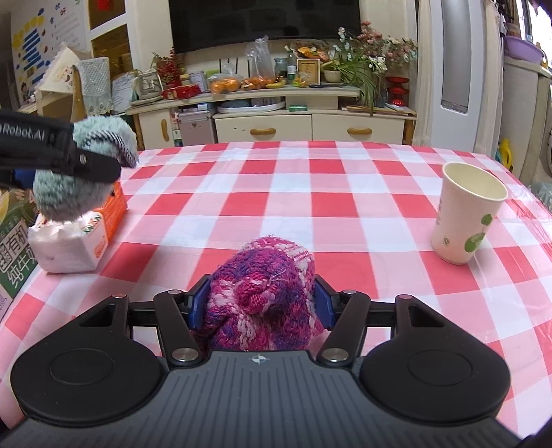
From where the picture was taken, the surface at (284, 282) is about four inches away.
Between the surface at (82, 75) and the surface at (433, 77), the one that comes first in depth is the surface at (433, 77).
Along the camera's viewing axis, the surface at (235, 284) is four inches out.
